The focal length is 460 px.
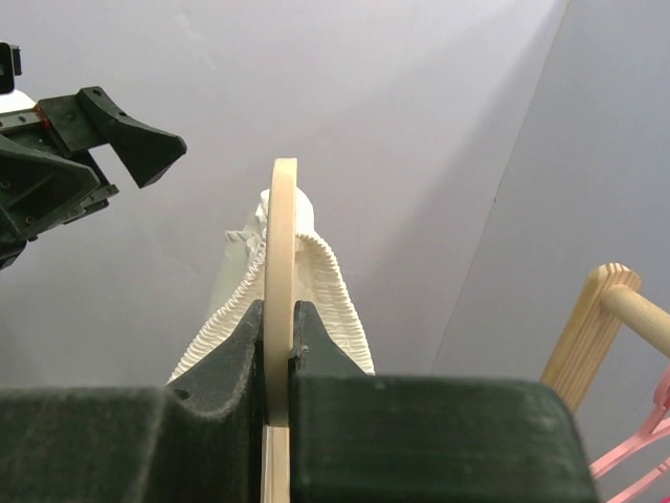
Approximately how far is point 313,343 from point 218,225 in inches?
28.59

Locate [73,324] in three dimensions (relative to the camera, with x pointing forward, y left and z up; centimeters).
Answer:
(77.7, 46.6, -13.0)

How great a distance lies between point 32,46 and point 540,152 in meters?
0.864

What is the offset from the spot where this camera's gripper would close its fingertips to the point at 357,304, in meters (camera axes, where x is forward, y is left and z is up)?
(0.827, -0.063, -0.094)

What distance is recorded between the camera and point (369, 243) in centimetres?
92.1

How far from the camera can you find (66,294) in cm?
75.1

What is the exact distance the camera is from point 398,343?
3.501 feet

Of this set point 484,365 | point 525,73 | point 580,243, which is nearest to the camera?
point 580,243

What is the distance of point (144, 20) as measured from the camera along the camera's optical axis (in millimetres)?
630

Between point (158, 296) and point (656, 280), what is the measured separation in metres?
0.810

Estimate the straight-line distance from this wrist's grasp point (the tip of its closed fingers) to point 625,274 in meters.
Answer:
0.406

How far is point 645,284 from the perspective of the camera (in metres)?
0.714

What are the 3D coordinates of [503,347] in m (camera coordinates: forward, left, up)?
(0.947, -0.342, -0.196)

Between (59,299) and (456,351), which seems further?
(456,351)

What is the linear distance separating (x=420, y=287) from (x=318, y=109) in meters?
0.458

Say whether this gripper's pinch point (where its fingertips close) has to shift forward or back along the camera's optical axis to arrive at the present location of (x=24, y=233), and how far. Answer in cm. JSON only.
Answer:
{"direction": "forward", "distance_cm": 15.9}

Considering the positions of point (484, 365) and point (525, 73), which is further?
point (484, 365)

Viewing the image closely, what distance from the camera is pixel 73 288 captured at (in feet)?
2.463

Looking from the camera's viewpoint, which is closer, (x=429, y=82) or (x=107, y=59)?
(x=107, y=59)

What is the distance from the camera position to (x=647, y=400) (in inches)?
27.60

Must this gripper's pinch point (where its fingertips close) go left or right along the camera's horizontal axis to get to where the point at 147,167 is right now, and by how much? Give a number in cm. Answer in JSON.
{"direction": "left", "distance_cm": 14.9}

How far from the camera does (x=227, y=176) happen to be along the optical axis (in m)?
0.764

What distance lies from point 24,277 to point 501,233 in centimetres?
89.9

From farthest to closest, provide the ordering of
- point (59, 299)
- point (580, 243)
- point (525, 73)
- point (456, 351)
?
point (456, 351), point (525, 73), point (580, 243), point (59, 299)

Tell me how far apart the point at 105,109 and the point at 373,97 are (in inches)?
20.03

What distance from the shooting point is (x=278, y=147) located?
0.774m

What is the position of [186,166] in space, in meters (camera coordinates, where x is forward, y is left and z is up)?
(0.734, 0.244, 0.140)
